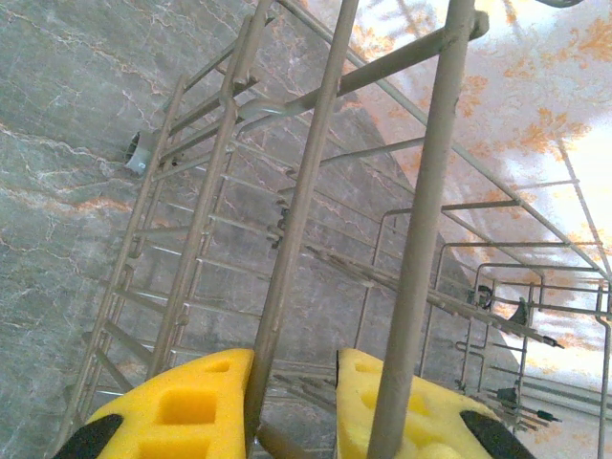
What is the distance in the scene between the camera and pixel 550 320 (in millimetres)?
530

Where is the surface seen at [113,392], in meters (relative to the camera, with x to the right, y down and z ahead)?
(-0.123, 0.106, 0.244)

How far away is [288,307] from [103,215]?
0.172 meters

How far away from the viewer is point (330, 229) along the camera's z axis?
379mm

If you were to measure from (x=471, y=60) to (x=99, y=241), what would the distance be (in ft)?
1.097

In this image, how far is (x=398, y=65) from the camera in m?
0.089

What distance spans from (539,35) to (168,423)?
0.356 metres

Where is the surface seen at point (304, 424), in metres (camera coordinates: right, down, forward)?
(0.003, 0.181, 0.350)

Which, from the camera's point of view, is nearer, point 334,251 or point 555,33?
point 555,33

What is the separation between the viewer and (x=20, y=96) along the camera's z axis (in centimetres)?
22.4

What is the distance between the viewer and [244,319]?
1.030 feet

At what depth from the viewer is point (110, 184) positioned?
0.254m

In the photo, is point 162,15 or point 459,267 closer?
point 162,15

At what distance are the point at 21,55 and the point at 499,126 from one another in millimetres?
385

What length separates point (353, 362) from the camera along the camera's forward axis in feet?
0.287

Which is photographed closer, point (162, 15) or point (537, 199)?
point (162, 15)

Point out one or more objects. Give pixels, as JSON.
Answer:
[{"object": "silvery metal-wire dish rack", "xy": [302, 191]}]

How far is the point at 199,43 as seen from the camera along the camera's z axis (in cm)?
29.8
